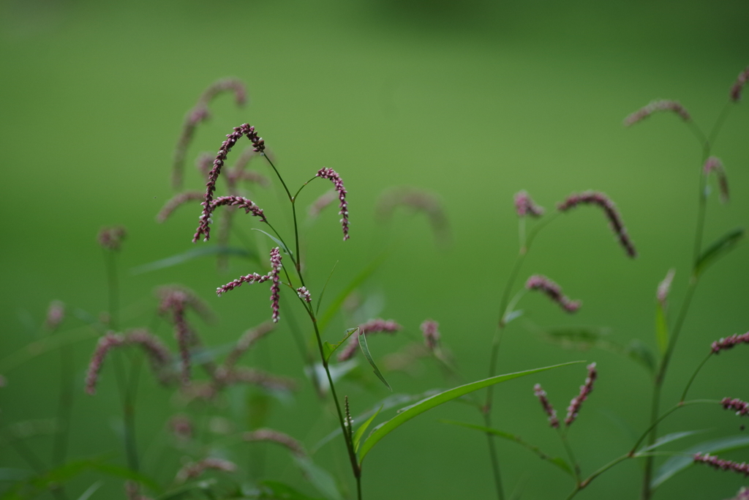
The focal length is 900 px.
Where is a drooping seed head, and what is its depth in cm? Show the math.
Location: (606, 211)
Edge pixels: (573, 193), (636, 251)
Apparent size = √((636 − 573)² + (251 − 193)²) = 86 px
True size ≈ 4.2 cm
Depth = focal length × true size ÷ apparent size = 900 × 4.2 ÷ 86 = 44.0 cm
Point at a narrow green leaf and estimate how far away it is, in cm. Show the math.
Location: (442, 400)
Edge pixels: (363, 444), (584, 362)
Apparent size = √((584 − 363)² + (444 − 362)²) = 236 px
True size ≈ 9.5 cm
Depth = focal length × true size ÷ apparent size = 900 × 9.5 ÷ 236 = 36.2 cm
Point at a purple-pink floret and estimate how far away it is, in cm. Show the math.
Location: (216, 173)
Edge pixels: (192, 242), (246, 124)
Apparent size = √((246 − 192)² + (242 − 124)²) = 130 px
True size ≈ 4.7 cm
Depth = focal length × true size ÷ apparent size = 900 × 4.7 ÷ 130 = 32.5 cm
